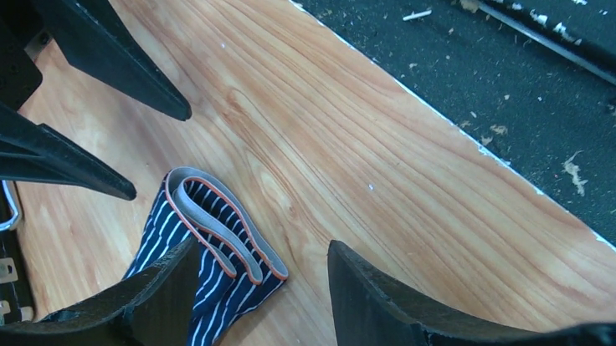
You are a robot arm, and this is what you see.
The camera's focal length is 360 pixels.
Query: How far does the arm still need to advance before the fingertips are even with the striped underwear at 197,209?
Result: About 2.8 centimetres
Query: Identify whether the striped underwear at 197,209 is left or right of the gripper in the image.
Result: Left
